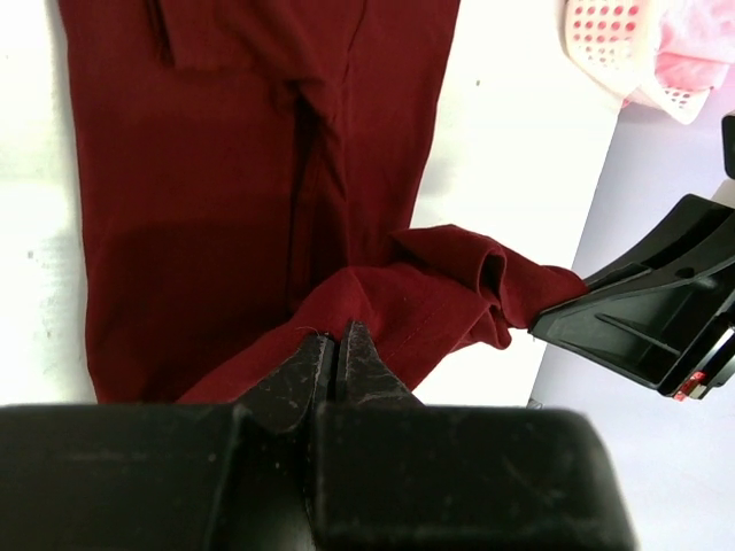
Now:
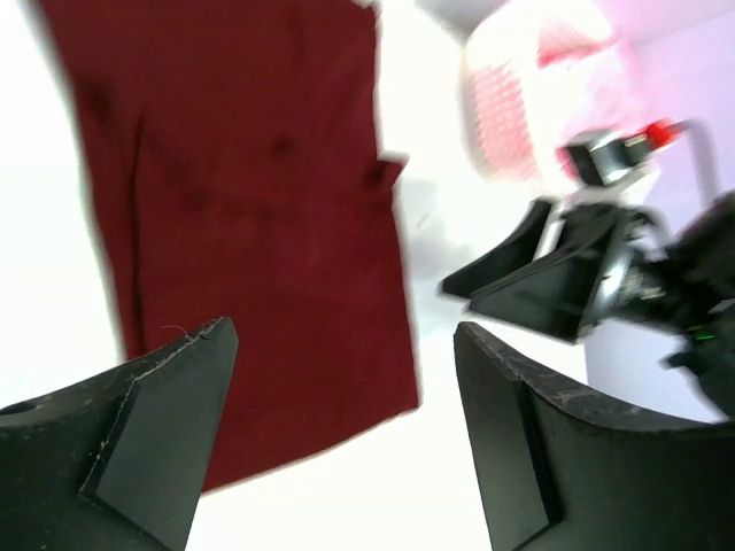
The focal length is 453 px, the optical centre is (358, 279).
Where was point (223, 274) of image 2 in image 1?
[234, 79]
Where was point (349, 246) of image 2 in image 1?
[397, 87]
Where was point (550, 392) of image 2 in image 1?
on the gripper
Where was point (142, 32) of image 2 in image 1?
out of view
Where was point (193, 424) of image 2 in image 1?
on the gripper
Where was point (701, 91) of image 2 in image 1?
out of view
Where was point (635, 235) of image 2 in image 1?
out of view
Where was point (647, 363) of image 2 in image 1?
hidden
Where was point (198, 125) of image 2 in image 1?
out of view
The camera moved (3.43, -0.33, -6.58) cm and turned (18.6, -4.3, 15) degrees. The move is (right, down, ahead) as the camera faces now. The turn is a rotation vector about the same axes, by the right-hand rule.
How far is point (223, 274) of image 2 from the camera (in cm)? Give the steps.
In image 1: (234, 79)
Lens distortion: small
With the camera's turn undone = (234, 79) rotated by (-18.6, 4.3, -15) degrees = (252, 268)
Disparity in x = 252 - 223 = 29 px
Pixels from centre = 252 - 358 = -106 px
Depth = (focal length * move right - pixels from centre * move ahead) / disparity = (453 * 3.43 - (-106) * (-6.58)) / 29 = (1553.79 - 697.48) / 29 = 856.31 / 29 = 29.5 cm
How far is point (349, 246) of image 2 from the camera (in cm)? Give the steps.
In image 1: (397, 87)
Lens distortion: small
With the camera's turn undone = (397, 87) rotated by (-18.6, 4.3, -15) degrees = (398, 235)
Disparity in x = 398 - 349 = 49 px
Pixels from centre = 398 - 358 = 40 px
Depth = (focal length * move right - pixels from centre * move ahead) / disparity = (453 * 3.43 - 40 * (-6.58)) / 49 = (1553.79 - (-263.2)) / 49 = 1816.99 / 49 = 37.1 cm
